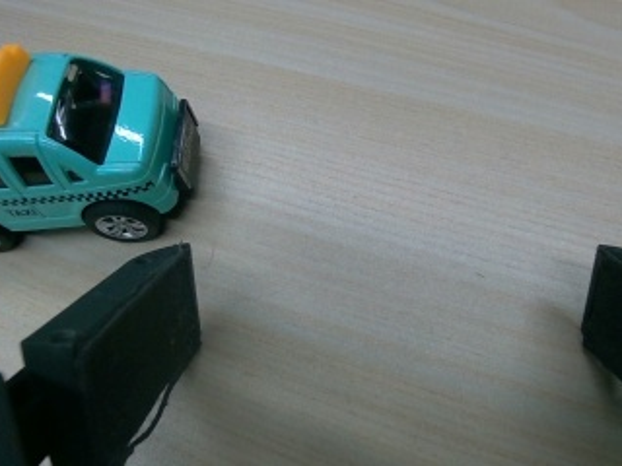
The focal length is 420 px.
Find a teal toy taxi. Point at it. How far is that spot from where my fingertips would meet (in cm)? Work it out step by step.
Where the fingertips would meet: at (384, 257), depth ≈ 11.2 cm
Teal toy taxi: at (61, 146), depth ≈ 8.6 cm
Ahead = object depth - fingertip depth = 8.6 - 11.2 = -2.6 cm
Right of the fingertips ≈ -6.8 cm
Down from the fingertips ≈ -2.4 cm
Distance = sqrt(ahead^2 + right^2 + down^2) = sqrt((-2.6)^2 + (-6.8)^2 + (-2.4)^2) = 7.7 cm
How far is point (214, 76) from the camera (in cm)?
13.9
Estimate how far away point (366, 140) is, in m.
0.125
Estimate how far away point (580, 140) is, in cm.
12.5
